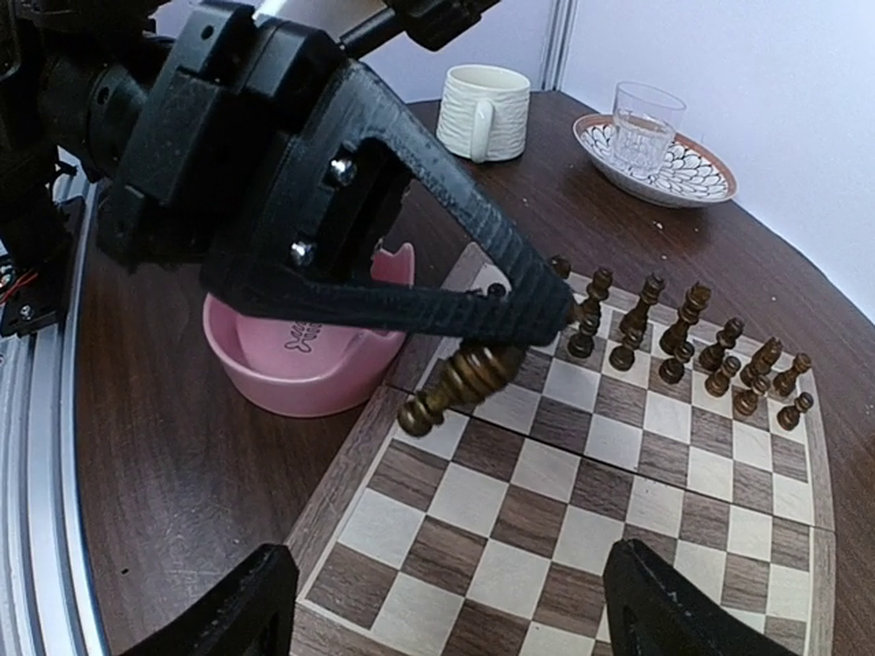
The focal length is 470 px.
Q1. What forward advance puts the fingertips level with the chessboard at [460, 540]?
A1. ~75 millimetres

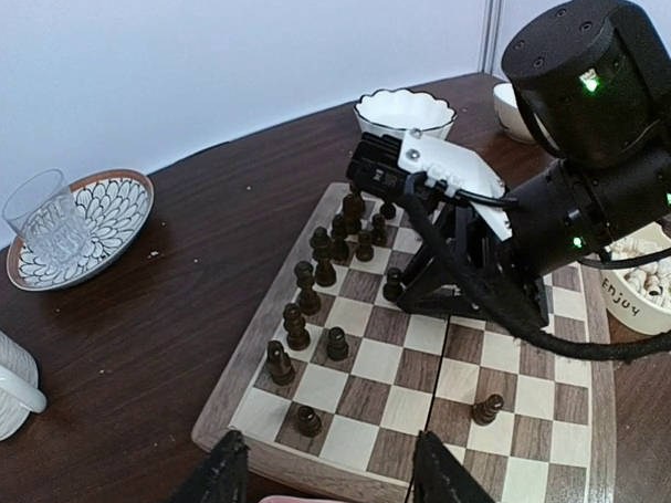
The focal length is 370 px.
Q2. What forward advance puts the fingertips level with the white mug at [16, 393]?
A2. ~76 millimetres

